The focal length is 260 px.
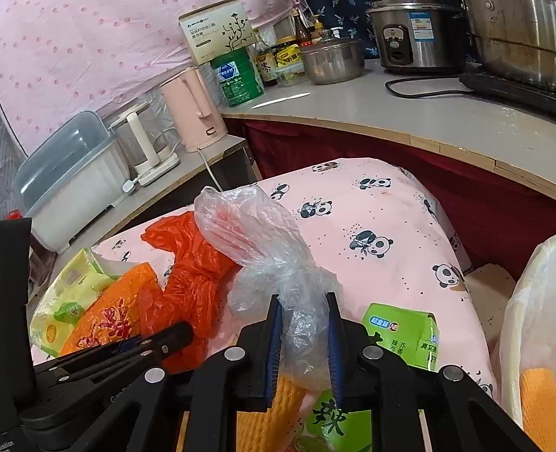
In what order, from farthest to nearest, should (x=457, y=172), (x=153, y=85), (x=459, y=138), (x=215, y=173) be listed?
1. (x=153, y=85)
2. (x=215, y=173)
3. (x=457, y=172)
4. (x=459, y=138)

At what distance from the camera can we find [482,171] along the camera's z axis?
22.7 cm

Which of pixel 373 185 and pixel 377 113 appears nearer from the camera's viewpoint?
pixel 373 185

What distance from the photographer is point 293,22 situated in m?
0.840

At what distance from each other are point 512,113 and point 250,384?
0.467 meters

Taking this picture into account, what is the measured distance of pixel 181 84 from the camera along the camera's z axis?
62.5cm

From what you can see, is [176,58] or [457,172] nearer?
[457,172]

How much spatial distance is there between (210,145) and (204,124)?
2.71 inches

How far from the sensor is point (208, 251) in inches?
8.06

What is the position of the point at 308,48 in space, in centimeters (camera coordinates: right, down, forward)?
(6.8, -48.2, 59.7)

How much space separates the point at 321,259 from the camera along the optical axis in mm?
223

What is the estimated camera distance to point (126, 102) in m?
0.740

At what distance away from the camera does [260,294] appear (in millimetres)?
138

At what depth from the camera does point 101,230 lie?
1.947 ft

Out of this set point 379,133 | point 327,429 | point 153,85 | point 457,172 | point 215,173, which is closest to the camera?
point 327,429

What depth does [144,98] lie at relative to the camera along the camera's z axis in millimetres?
775

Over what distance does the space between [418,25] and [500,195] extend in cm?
44.1

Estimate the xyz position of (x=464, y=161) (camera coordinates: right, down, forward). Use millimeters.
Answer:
(203, -75, 232)

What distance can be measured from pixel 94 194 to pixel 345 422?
0.790 meters

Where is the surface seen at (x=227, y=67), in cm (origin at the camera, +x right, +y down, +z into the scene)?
(-16.7, -48.7, 70.2)

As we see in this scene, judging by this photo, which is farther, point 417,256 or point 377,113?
point 377,113

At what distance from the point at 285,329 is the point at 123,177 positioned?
751mm

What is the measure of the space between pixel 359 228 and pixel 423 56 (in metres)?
0.524
